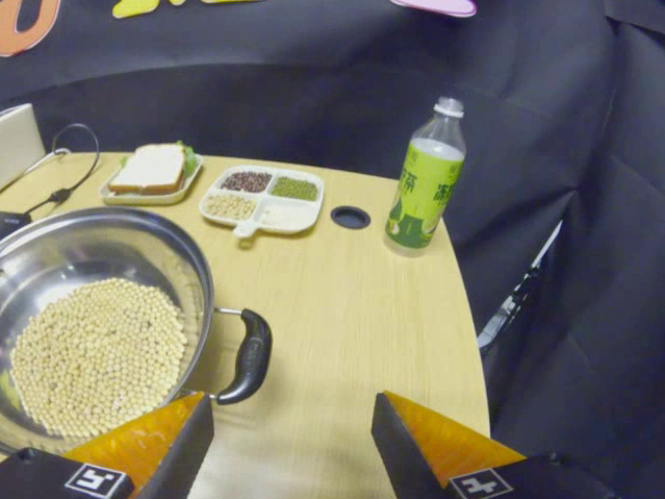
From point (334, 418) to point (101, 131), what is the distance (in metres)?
0.83

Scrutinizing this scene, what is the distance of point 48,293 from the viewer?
0.852 ft

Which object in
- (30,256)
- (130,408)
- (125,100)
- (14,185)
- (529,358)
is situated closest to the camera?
(130,408)

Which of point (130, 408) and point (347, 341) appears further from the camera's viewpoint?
point (347, 341)

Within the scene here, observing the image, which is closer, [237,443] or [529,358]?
[237,443]

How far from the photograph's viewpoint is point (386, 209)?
514mm

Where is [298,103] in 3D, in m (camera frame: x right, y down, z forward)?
(-0.061, -0.335, 0.616)

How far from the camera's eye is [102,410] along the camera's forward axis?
0.619 feet

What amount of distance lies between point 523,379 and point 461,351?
647mm

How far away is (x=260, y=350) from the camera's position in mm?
191

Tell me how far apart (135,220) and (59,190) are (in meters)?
0.28

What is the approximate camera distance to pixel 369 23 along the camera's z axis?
1.625 feet

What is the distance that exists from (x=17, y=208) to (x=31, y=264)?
281mm

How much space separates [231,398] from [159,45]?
29.15 inches

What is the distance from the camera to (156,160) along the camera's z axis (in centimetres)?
47.4

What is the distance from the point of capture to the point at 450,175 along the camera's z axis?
344 mm

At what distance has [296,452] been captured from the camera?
209 mm

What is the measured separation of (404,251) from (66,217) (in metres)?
0.40

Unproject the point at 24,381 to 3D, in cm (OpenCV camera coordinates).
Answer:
(-27.7, 13.2, 18.2)

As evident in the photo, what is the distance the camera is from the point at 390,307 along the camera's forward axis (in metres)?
0.35

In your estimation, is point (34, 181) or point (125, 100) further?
point (125, 100)

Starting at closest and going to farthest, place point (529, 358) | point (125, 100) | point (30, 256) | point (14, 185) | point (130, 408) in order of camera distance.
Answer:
point (130, 408) → point (30, 256) → point (14, 185) → point (125, 100) → point (529, 358)

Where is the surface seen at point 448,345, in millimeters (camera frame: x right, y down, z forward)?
(120, 108, 315)
